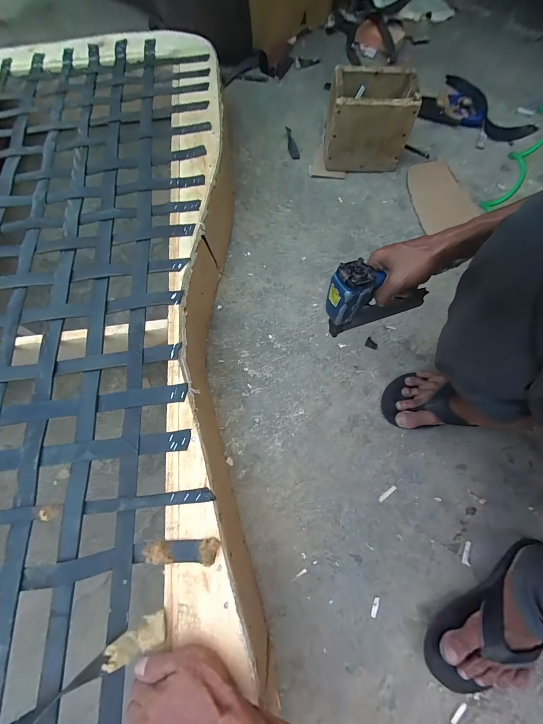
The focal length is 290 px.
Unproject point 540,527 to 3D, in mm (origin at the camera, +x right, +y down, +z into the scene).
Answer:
(476, 293, 519)

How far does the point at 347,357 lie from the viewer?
637 millimetres

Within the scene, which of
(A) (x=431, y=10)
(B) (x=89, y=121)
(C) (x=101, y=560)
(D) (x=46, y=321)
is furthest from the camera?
(A) (x=431, y=10)

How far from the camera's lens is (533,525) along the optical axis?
51.9 centimetres

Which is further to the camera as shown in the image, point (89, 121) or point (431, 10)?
point (431, 10)

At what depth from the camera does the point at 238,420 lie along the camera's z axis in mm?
593

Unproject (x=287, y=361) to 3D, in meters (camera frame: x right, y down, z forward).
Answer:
(0.034, -0.002, 0.636)

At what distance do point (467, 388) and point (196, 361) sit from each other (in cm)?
50.4

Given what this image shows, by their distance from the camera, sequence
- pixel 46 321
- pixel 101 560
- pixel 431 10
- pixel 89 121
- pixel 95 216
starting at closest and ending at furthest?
pixel 101 560 → pixel 46 321 → pixel 95 216 → pixel 89 121 → pixel 431 10

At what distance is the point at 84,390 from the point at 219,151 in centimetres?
57.0

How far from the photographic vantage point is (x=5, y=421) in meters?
0.452

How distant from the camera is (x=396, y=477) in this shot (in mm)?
554

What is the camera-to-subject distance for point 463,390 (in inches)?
18.26

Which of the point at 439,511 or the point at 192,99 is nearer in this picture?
the point at 439,511

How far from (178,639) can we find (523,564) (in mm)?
510

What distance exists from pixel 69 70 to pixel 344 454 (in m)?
1.168

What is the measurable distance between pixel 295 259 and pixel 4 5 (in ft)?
5.411

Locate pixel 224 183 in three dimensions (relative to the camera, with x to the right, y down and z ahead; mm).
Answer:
(-127, -482, 790)

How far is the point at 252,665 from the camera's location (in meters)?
0.339

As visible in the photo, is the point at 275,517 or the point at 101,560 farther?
the point at 275,517

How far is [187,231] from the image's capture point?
0.579 m

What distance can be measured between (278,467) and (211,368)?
25.0 cm

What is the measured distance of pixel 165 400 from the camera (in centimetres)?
45.7
